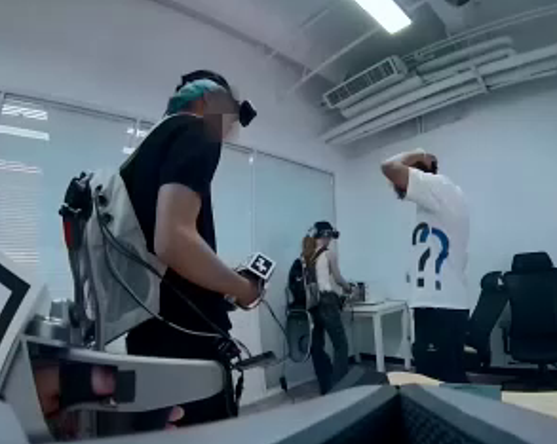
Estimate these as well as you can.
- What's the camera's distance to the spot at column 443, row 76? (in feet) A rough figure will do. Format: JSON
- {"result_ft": 7}
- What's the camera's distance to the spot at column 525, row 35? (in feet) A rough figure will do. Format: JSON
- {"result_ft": 5}
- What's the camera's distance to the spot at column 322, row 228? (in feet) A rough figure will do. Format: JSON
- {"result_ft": 9}
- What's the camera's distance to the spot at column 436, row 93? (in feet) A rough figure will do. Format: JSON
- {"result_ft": 8}
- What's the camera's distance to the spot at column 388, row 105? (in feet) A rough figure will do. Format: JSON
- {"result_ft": 9}
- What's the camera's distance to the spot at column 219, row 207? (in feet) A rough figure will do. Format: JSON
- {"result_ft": 9}
